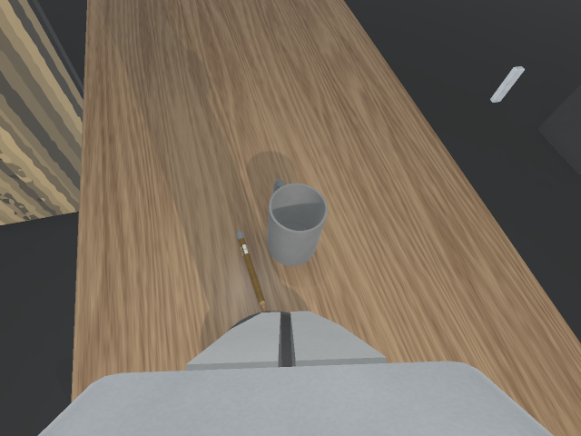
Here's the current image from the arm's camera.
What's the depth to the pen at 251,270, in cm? 47.1 cm.
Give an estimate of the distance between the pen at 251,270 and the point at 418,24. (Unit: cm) 262.4 cm.
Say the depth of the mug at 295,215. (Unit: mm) 505 mm.
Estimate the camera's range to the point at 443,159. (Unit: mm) 629 mm.
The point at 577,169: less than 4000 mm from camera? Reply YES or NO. YES.
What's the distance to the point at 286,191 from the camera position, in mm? 444 mm.
